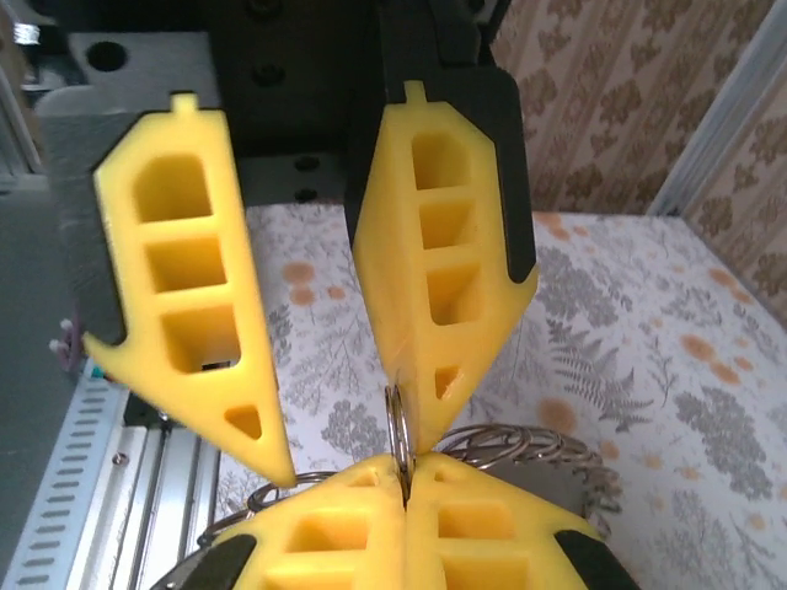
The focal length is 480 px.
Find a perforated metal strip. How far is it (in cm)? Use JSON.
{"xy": [44, 553], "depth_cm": 33.6}
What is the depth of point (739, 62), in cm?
70.0
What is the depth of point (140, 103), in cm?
7.4
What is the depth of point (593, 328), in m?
0.583
